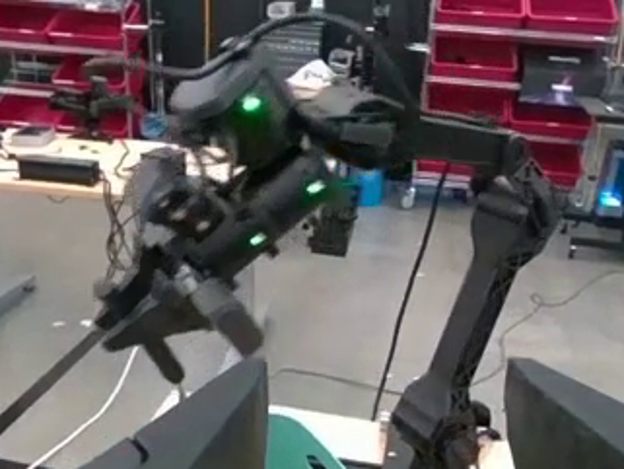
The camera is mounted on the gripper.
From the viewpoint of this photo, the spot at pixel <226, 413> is 3 in away.
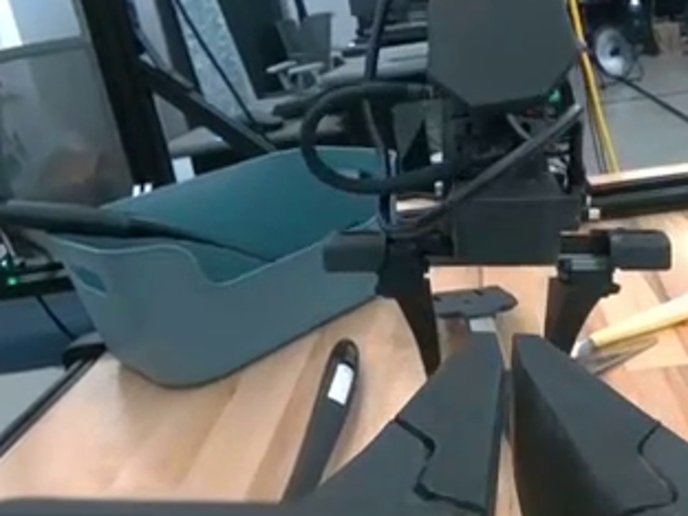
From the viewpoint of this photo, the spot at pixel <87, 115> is 81 in away.
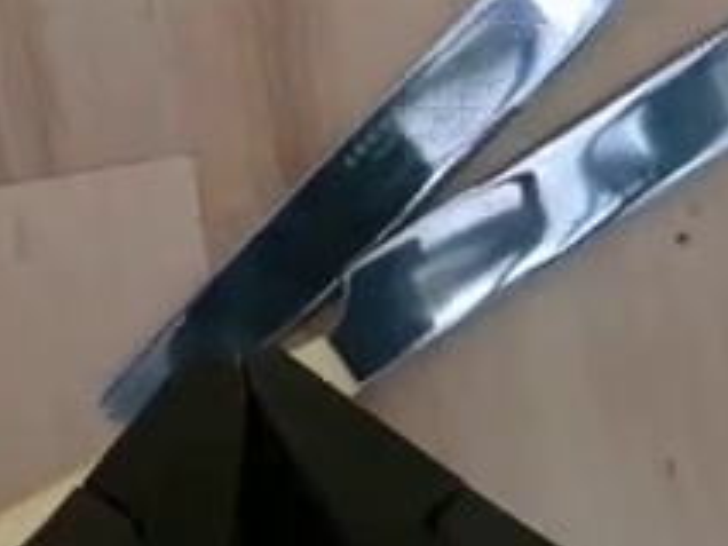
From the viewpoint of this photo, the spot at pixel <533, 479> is 7 in away.
